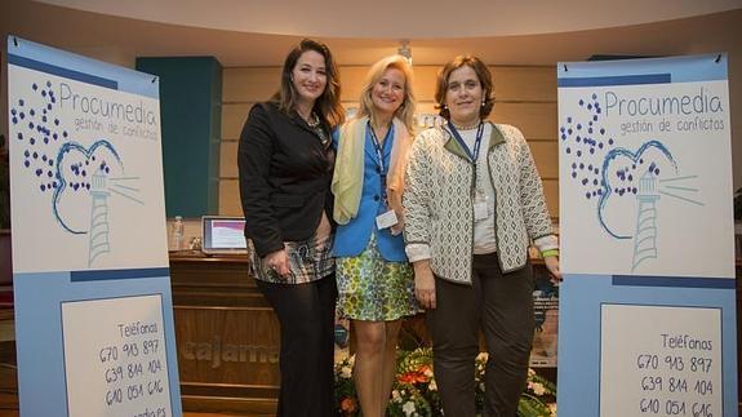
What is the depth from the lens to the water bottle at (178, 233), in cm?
410.9
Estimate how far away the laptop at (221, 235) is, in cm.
329.1
